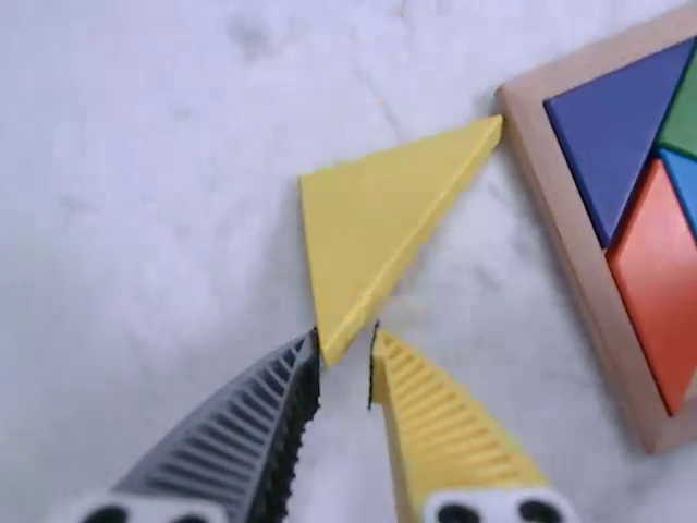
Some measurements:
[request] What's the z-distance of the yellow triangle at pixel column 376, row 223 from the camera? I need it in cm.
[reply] 14.2 cm
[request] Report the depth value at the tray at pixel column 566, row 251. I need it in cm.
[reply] 15.5 cm
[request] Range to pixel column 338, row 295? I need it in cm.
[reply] 13.3 cm
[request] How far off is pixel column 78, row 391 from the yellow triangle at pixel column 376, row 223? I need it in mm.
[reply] 120 mm
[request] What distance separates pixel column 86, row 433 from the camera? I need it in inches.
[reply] 6.8 in
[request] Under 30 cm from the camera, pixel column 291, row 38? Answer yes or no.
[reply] yes
